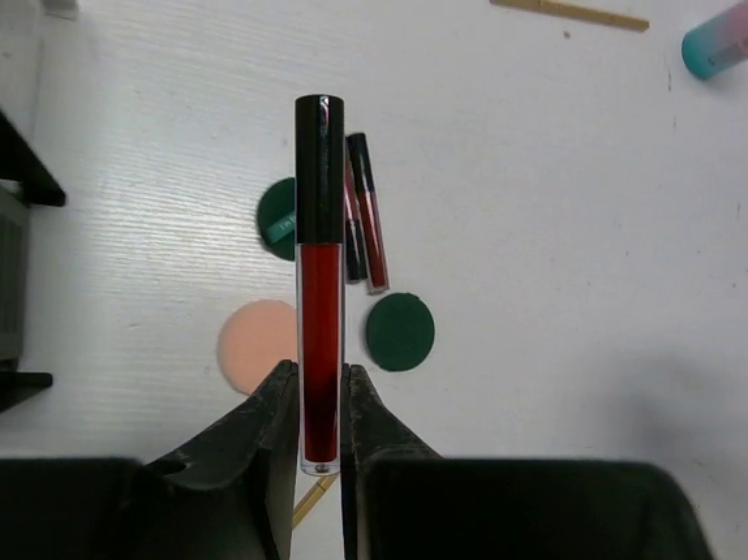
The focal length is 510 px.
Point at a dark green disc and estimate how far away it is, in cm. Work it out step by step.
Pixel: (400, 322)
Opposite edges: (400, 293), (400, 370)
Span in pixels = 370 − 293 = 77 px
Physical span ≈ 5.1 cm
Depth = focal length × physical span / span in pixels = 510 × 5.1 / 77 = 33.8 cm
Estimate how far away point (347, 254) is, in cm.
33.3
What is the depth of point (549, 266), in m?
0.389
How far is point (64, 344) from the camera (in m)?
0.282
